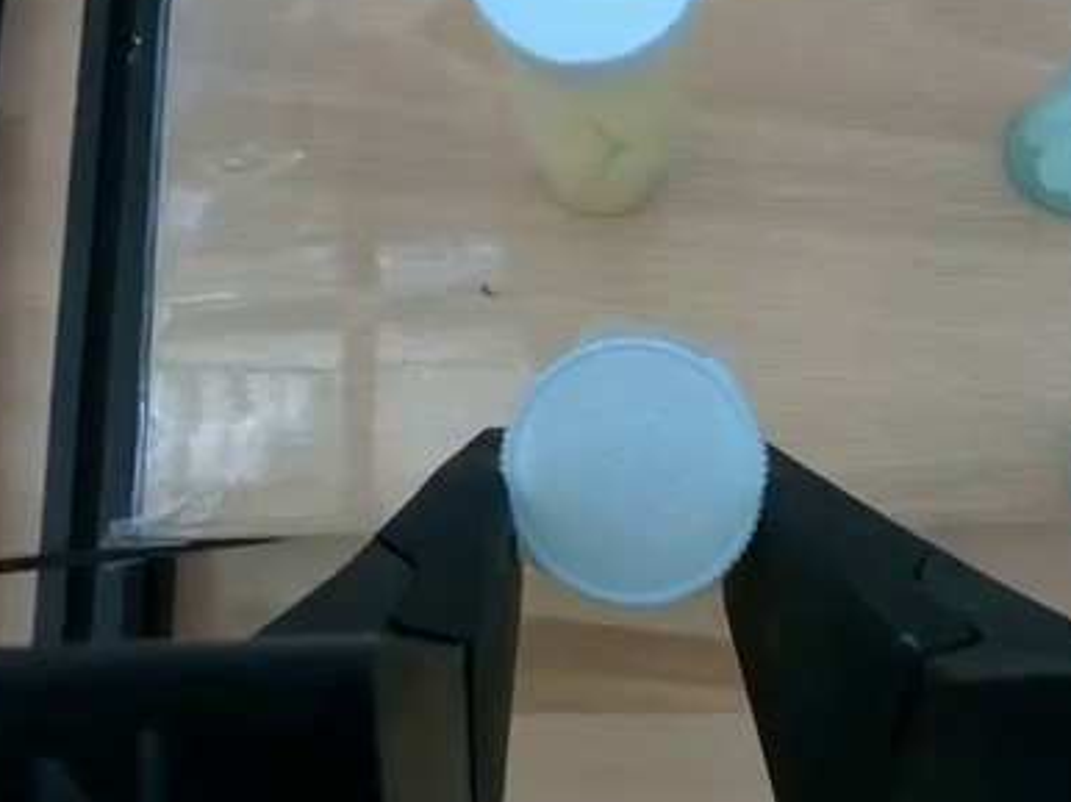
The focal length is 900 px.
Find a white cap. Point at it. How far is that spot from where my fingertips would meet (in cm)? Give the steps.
Where the fingertips would meet: at (626, 490), depth ≈ 11.0 cm
White cap: at (636, 453), depth ≈ 8.9 cm
Ahead = object depth - fingertip depth = 8.9 - 11.0 = -2.1 cm
Right of the fingertips ≈ -0.1 cm
Down from the fingertips ≈ -0.7 cm
Straight-line distance = √(ahead² + right² + down²) = √((-2.1)² + (-0.1)² + (-0.7)²) = 2.2 cm
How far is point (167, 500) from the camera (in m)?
0.158
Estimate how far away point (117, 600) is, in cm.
18.6
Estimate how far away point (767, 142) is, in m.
0.160
